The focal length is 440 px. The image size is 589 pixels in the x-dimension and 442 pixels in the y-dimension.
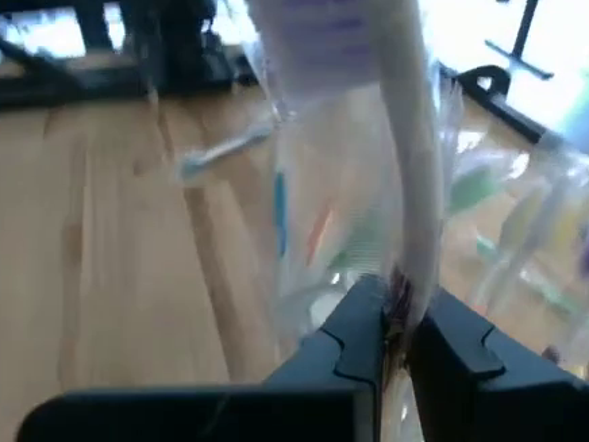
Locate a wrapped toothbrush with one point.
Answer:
[381, 133]

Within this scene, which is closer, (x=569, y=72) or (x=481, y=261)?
(x=481, y=261)

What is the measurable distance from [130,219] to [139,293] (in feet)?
0.300

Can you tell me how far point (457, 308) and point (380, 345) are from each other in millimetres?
19

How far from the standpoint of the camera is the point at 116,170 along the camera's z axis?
46.9cm

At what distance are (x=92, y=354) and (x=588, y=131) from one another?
2649mm

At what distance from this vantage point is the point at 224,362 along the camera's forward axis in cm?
29.7

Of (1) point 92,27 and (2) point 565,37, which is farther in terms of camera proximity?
(2) point 565,37

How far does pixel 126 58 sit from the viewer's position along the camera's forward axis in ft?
2.137

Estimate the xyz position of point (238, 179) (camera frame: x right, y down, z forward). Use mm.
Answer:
(-55, -43, 456)

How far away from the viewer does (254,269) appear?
0.359m

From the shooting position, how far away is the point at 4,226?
0.407 meters

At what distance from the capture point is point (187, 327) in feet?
1.050

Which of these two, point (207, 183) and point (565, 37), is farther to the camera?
point (565, 37)

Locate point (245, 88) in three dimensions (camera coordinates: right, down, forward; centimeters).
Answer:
(-6.6, -18.4, 61.7)

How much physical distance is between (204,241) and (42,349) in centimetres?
13.4

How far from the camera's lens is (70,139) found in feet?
1.691

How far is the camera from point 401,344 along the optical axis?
88 millimetres
